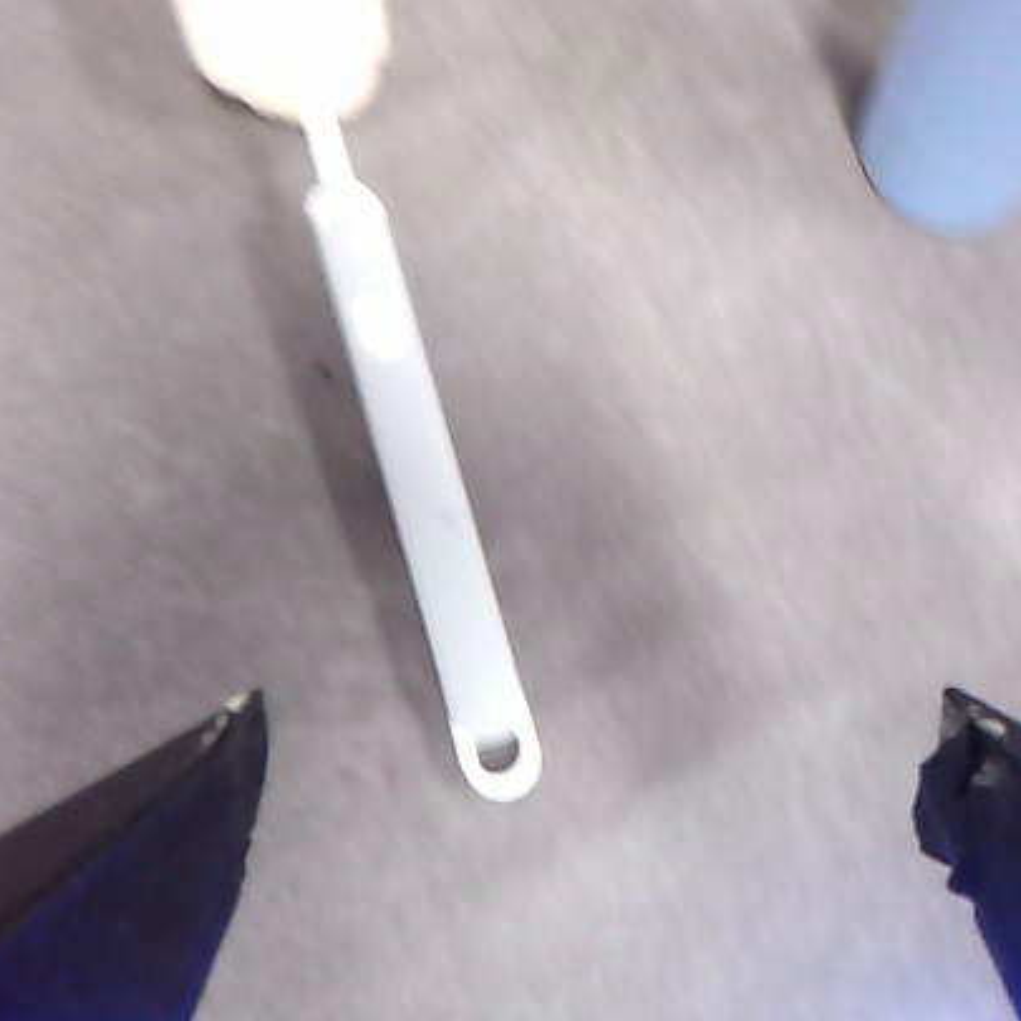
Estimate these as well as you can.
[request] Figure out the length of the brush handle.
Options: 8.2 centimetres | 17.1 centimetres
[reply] 17.1 centimetres
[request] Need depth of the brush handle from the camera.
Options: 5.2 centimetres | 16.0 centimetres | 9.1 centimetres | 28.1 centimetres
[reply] 28.1 centimetres
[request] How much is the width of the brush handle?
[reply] 1.9 centimetres
